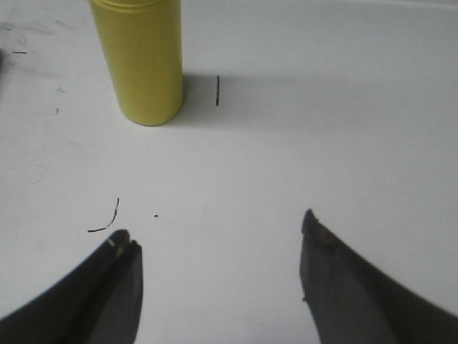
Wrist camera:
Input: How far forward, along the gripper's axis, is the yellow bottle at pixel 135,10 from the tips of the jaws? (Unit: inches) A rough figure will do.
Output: 6in
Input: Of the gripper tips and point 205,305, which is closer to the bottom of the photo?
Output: Point 205,305
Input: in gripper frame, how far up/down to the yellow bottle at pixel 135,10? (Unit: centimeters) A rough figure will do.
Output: Up: 7cm
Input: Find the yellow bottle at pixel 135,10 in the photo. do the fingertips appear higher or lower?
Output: Lower
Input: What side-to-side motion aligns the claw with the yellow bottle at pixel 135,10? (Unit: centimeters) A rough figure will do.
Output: Left: 5cm
